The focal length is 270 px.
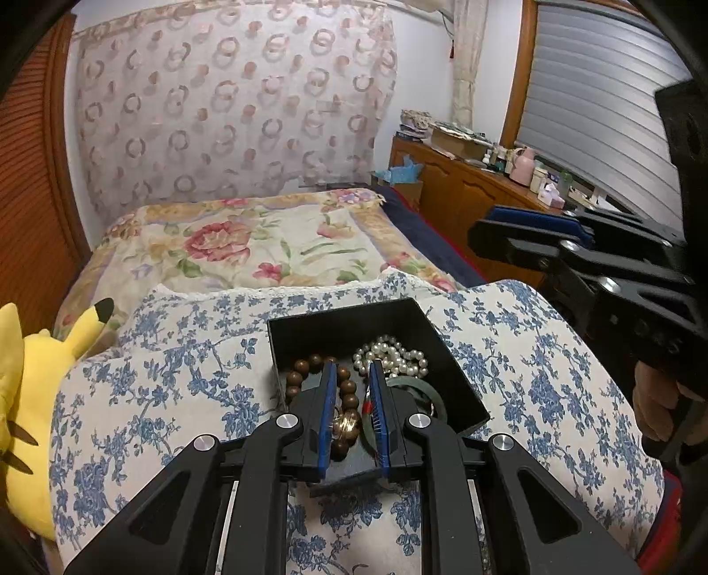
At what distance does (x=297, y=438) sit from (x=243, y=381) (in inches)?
6.57

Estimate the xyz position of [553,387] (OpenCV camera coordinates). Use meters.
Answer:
(0.234, 0.101, 0.244)

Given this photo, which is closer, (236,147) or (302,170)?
(236,147)

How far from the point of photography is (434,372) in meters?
0.22

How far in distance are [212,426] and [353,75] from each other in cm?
208.5

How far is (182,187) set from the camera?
4.893 feet

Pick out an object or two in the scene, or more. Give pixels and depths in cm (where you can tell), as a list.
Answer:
- yellow plush toy (22, 398)
- small gold flower brooch (346, 427): 18.9 cm
- blue-flowered cloth (177, 367): 21.3 cm
- white pearl necklace (394, 356)
- dark green bangle (425, 392)
- wooden cabinet (465, 186): 142.4 cm

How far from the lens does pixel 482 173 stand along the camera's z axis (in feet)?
4.26

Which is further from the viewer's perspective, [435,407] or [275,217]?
[275,217]

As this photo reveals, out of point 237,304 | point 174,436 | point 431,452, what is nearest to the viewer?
point 431,452

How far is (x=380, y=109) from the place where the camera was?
166.2 cm

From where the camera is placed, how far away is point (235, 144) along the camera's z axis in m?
1.48

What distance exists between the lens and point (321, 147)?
1739mm

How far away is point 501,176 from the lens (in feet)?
4.46

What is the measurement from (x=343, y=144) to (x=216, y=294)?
1.63m

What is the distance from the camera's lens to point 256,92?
130.0 cm

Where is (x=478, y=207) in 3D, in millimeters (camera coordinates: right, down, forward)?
(713, -535, 1378)

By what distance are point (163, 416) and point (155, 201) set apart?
1.93m
